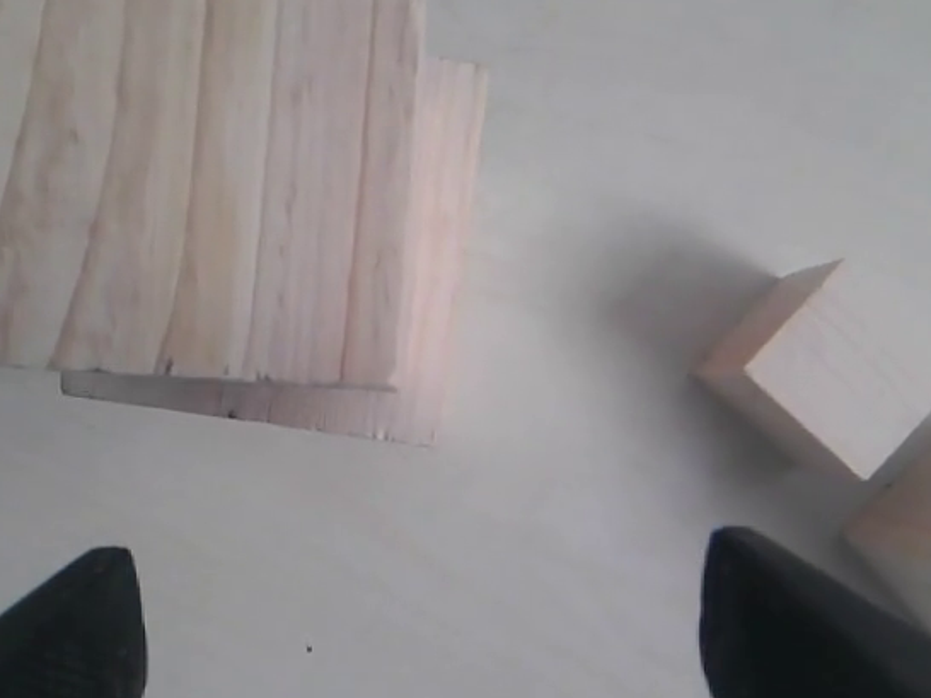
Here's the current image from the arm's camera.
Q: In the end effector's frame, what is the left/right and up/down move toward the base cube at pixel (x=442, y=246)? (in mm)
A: right: 6 millimeters and up: 37 millimeters
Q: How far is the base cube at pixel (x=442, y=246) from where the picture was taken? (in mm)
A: 171 millimeters
